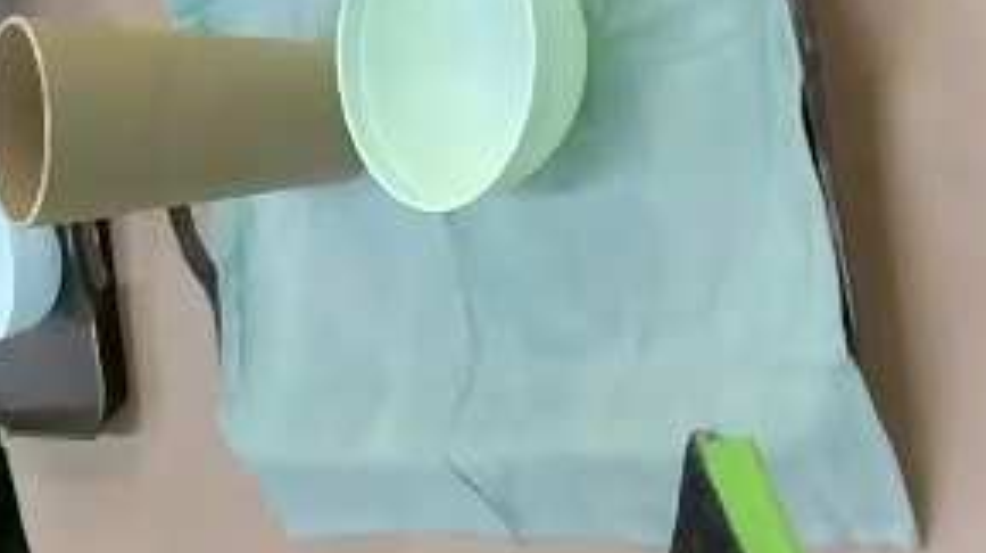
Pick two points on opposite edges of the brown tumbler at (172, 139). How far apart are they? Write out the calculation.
Physical size: about 7.2 cm
Endpoints: (172, 32), (172, 206)
Apparent size = 206 - 32 = 174 px
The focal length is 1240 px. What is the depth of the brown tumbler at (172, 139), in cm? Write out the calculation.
Depth = focal length * physical size / apparent size = 1240 * 7.2 / 174 = 51.3 cm
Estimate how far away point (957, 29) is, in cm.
32.7
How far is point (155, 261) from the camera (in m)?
0.781
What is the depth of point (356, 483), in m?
0.565
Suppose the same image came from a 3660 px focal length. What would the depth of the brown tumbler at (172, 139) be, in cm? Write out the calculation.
Depth = focal length * physical size / apparent size = 3660 * 7.2 / 174 = 151.4 cm
